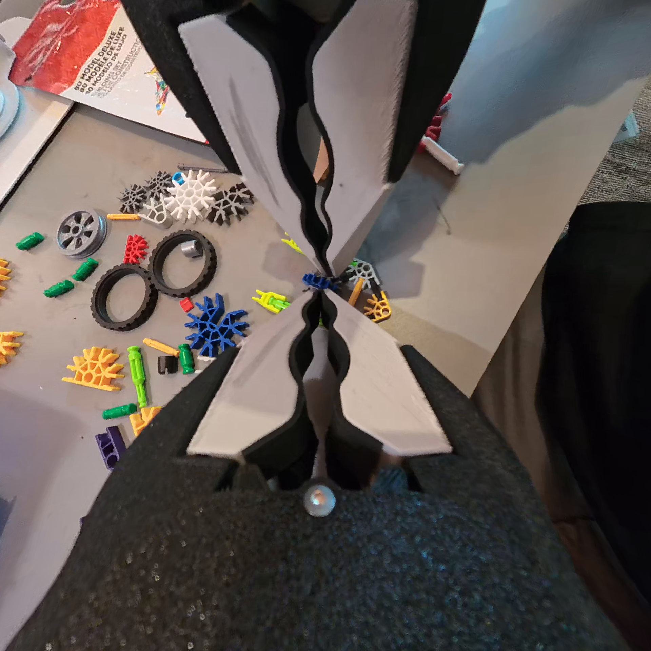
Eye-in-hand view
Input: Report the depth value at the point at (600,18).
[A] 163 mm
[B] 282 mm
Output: A
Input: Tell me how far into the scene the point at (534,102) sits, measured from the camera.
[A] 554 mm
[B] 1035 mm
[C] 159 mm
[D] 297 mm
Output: C
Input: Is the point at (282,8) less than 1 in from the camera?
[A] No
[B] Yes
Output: A
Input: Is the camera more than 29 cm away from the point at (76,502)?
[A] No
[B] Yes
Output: A
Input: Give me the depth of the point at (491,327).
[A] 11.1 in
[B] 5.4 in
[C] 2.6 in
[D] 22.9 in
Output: B
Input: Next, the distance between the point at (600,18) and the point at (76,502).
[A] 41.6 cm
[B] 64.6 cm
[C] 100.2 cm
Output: A
